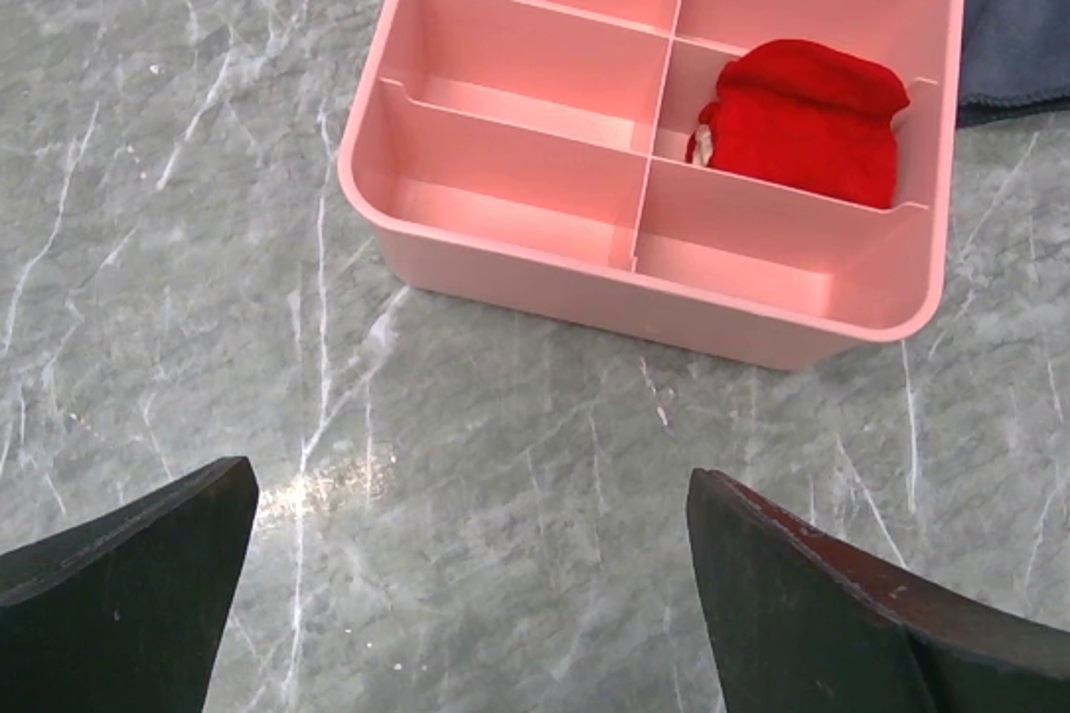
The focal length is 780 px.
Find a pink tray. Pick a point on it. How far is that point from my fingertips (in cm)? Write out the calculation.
Where the fingertips would meet: at (470, 482), depth ≈ 14.9 cm
Pink tray: at (553, 48), depth ≈ 35.3 cm
Ahead = object depth - fingertip depth = 35.3 - 14.9 = 20.4 cm
Right of the fingertips ≈ 3.0 cm
Down from the fingertips ≈ -17.4 cm
Total distance = √(ahead² + right² + down²) = √(20.4² + 3.0² + (-17.4)²) = 27.0 cm
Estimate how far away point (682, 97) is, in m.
0.36
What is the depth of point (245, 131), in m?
0.38
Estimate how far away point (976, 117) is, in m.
0.40
